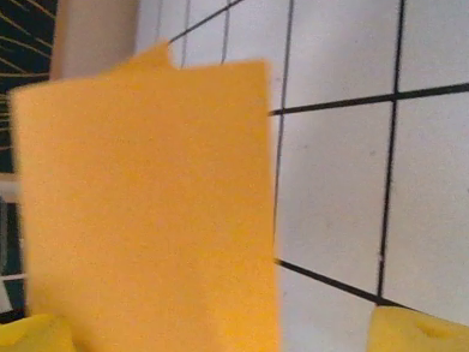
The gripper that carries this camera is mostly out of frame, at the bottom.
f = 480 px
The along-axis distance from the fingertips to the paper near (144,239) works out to 6.3 cm.
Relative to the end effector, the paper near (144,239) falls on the left.
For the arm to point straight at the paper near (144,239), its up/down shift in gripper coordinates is 2.3 cm down.
